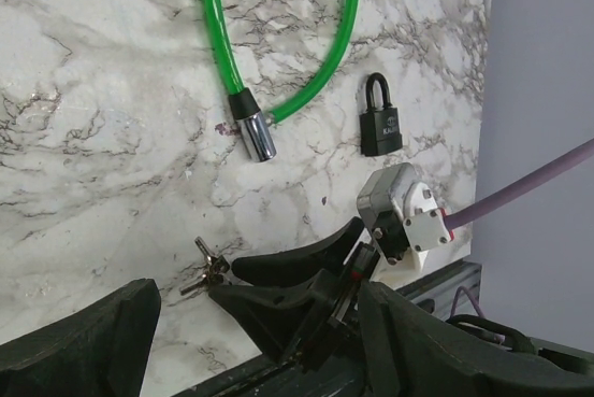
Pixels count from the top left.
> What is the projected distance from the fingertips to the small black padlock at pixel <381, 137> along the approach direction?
Around 301 mm to go.
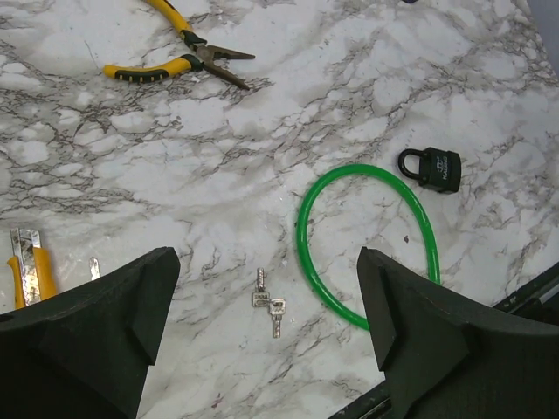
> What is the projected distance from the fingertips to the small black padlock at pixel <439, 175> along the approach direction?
Around 246 mm to go.
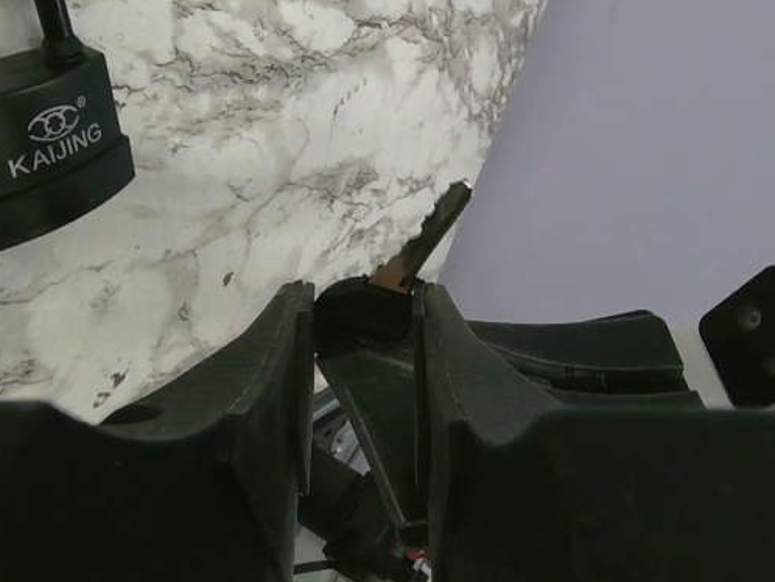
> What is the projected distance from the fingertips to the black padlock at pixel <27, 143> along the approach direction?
Around 49 mm to go.
